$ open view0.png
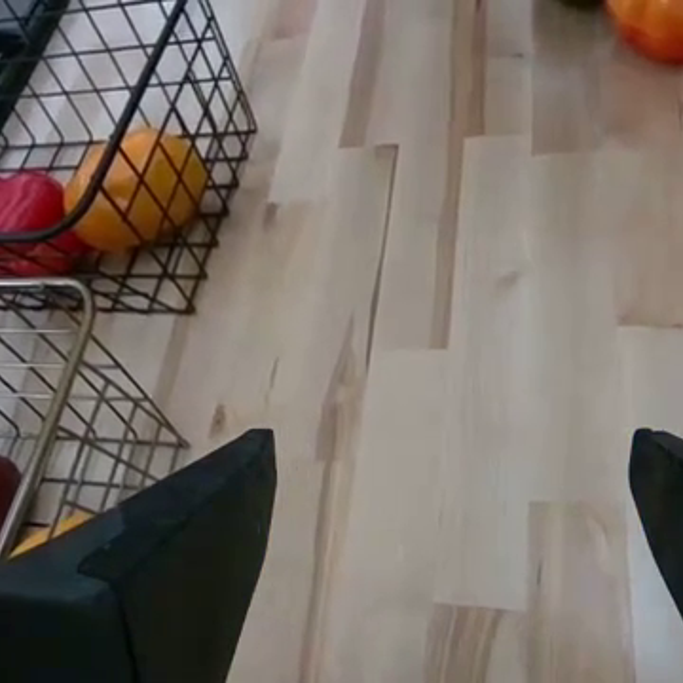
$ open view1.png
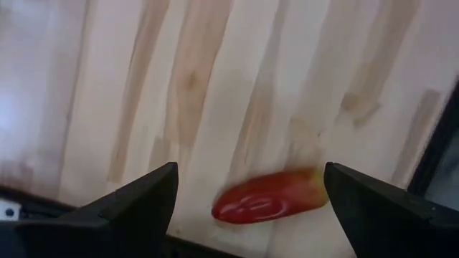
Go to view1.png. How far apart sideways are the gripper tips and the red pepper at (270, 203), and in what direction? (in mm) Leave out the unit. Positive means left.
-27
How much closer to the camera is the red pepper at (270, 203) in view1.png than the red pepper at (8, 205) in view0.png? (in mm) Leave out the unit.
147
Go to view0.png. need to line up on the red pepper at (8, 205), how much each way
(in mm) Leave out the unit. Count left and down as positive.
(251, -9)
